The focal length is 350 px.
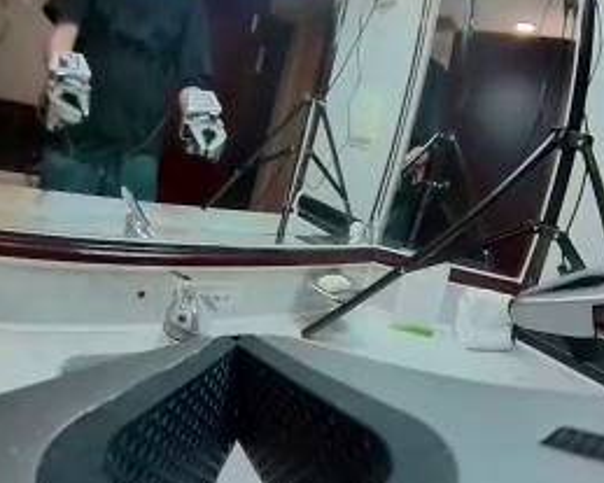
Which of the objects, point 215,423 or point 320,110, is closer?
point 215,423

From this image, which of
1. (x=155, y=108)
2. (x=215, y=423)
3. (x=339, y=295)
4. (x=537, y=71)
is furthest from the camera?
(x=155, y=108)

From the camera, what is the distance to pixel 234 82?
1.924 meters

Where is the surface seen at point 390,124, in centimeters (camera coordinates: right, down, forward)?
(27.7, -34.3, 103.0)

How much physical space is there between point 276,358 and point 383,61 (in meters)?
1.120

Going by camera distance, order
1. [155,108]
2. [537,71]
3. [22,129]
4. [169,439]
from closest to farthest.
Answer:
1. [169,439]
2. [537,71]
3. [155,108]
4. [22,129]

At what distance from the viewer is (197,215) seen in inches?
40.58

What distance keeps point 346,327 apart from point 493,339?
1.050 ft

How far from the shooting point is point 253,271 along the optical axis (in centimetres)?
55.3

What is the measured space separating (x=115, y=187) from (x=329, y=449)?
3.594ft

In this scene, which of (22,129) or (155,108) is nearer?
(155,108)

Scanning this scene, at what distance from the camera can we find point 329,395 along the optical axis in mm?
82

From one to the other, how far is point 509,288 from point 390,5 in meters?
0.886

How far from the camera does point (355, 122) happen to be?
43.03 inches

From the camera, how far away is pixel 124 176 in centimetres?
99.1

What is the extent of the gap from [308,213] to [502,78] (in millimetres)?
737

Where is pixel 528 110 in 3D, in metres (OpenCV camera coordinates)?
(0.605, -0.309, 0.828)

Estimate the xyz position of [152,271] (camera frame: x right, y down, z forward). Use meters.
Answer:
(-0.195, 0.046, 0.446)

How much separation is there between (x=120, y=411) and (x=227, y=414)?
0.045 meters

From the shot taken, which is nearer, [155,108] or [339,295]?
[339,295]

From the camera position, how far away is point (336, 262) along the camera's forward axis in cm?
66.6

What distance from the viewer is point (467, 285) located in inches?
28.95

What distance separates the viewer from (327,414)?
8.0 cm
